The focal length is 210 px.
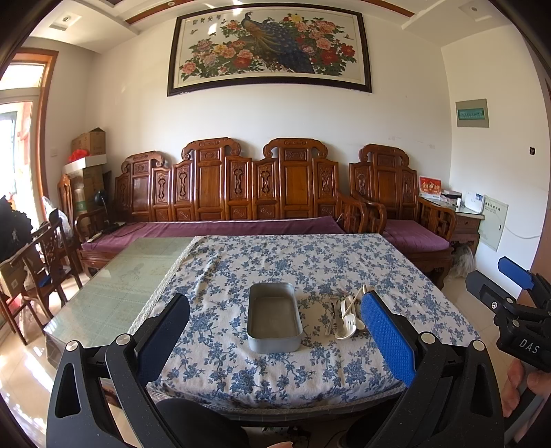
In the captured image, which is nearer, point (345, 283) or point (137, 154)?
point (345, 283)

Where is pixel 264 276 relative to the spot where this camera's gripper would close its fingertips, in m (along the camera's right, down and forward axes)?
(-0.037, 0.111, 0.600)

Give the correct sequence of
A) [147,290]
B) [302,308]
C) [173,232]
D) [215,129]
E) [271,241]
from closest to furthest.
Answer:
[302,308], [147,290], [271,241], [173,232], [215,129]

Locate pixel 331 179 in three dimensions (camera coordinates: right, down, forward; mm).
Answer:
(458, -453, 1655)

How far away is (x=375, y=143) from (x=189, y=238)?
167.9 cm

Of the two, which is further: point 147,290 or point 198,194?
point 198,194

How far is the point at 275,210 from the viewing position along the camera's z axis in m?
1.694

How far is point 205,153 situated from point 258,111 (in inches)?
22.37

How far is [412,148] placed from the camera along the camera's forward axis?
5.250 ft

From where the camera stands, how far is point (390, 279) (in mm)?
676

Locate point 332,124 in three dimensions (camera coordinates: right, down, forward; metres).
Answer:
(0.482, -0.932, 1.577)

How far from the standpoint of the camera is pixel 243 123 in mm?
1583

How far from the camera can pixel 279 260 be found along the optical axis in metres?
0.829

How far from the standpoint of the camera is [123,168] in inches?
63.87

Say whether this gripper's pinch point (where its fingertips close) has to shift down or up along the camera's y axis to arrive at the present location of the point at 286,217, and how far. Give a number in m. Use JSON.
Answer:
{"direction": "up", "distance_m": 0.170}

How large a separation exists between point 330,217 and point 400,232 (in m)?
0.574

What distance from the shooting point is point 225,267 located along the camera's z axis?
775 millimetres

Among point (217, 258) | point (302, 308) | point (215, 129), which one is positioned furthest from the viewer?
point (215, 129)

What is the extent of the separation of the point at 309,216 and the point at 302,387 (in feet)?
4.775

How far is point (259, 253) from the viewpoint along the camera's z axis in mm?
888

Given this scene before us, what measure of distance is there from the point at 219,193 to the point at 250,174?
29.7cm

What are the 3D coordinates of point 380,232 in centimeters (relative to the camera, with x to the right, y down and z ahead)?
(63.4, -1.4, 116.8)

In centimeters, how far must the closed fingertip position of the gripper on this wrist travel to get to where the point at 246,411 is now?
39.1

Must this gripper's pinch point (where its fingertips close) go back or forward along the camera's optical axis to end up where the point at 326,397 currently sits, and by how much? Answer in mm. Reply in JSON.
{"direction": "forward", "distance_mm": 203}

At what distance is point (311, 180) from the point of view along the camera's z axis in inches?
65.05

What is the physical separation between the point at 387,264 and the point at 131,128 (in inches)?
92.13
